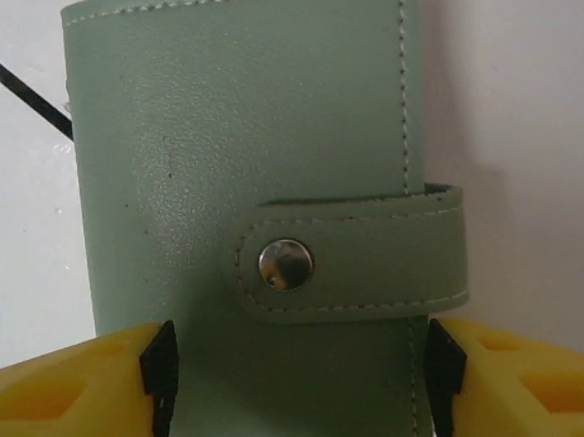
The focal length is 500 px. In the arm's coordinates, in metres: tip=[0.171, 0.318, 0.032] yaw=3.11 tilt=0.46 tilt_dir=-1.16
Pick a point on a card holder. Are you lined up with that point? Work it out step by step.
Card holder: pixel (253, 134)
Spot straight below the gripper: (300, 347)
Offset right in the picture ≈ -0.007 m
Offset up in the picture ≈ 0.040 m
Picture right, in the arm's axes = (cos(yaw), sin(yaw)) = (cos(3.11), sin(3.11)) = (-1.000, 0.032)
Picture up, in the arm's axes = (-sin(yaw), cos(yaw)) = (-0.032, -1.000)
Move = offset right × picture right + offset up × picture up = -0.007 × (-1.000, 0.032) + 0.040 × (-0.032, -1.000) = (0.006, -0.040) m
New position = tip + move = (0.171, 0.318) + (0.006, -0.040) = (0.177, 0.278) m
Distance to move = √(0.006² + (-0.040)²) = 0.040 m
Lined up (within 0.02 m)? 0.040 ≥ 0.02, so no
